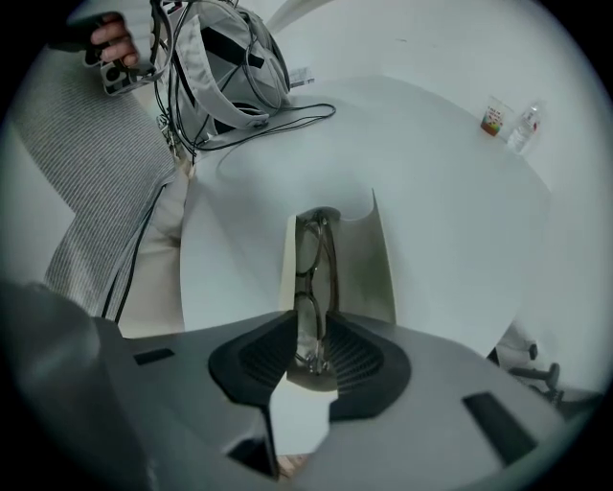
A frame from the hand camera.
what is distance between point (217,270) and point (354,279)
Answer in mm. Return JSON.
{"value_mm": 167}
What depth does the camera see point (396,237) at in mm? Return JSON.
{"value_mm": 144}
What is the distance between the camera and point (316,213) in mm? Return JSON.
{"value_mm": 164}
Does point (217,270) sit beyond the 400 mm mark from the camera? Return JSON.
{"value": false}
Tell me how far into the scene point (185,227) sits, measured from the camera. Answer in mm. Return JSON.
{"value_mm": 221}
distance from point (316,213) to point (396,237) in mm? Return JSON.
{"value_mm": 93}
